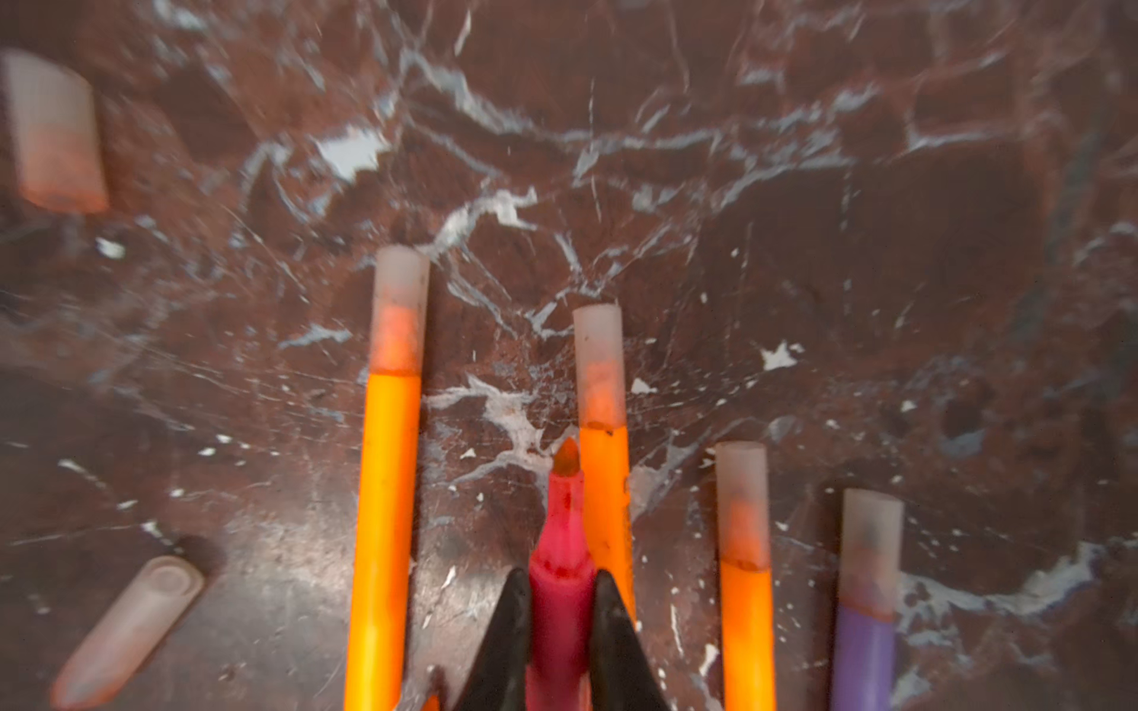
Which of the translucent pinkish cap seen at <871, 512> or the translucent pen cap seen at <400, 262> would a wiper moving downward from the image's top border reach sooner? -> The translucent pen cap.
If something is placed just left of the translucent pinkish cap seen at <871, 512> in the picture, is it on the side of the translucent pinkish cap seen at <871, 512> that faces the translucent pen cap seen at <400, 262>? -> Yes.
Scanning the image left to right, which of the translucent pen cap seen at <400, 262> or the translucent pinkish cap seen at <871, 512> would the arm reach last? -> The translucent pinkish cap.
